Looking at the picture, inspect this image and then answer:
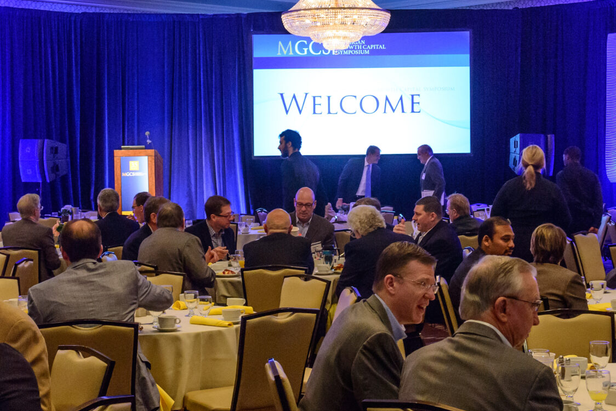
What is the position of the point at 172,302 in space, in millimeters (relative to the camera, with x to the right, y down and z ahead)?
(-752, 536, 6465)

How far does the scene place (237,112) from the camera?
59.5ft

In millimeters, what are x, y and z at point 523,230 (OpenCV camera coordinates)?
(1881, 222, 9855)

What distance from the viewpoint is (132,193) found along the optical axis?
1634cm

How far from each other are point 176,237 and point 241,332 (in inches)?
96.3

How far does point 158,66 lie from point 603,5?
7021mm

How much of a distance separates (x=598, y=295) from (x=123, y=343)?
295 centimetres

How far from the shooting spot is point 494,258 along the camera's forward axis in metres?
3.55

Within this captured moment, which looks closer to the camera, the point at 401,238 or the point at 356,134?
the point at 401,238

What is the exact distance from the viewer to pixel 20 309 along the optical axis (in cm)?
435

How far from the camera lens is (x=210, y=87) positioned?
59.4 ft

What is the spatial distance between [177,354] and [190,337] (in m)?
0.11

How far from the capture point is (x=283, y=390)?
147 inches

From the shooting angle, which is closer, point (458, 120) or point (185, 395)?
point (185, 395)

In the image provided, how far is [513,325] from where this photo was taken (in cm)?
350

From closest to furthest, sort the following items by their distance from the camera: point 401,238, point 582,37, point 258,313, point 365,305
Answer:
point 365,305, point 258,313, point 401,238, point 582,37

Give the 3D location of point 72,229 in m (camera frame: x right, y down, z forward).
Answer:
(-1.20, 0.12, 5.90)

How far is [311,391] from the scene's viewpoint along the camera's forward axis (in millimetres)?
3851

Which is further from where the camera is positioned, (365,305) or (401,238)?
(401,238)

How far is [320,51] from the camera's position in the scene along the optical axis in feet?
54.7

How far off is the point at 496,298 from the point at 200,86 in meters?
15.0

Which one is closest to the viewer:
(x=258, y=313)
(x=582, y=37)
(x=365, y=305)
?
(x=365, y=305)

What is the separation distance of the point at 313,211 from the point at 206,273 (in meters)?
3.02
